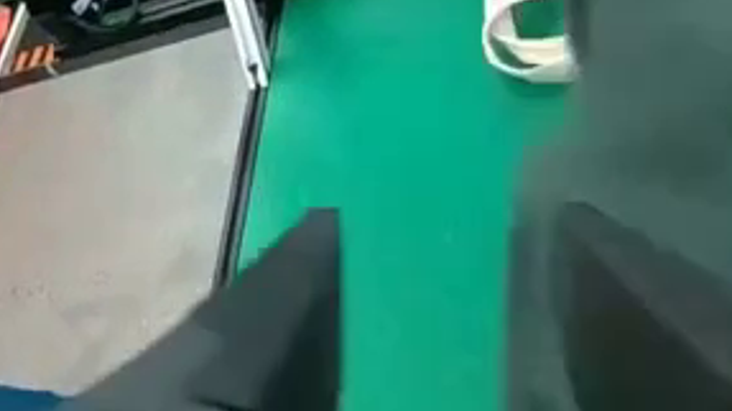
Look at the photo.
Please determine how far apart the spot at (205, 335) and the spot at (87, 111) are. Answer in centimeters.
Close to 238.4 centimeters.
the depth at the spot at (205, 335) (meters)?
0.070 meters or so.
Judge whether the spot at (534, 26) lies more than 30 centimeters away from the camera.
Yes
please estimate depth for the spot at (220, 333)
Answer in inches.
It's roughly 2.8 inches from the lens.
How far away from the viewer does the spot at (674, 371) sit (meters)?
About 0.073 meters.
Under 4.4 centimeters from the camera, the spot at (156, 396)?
No
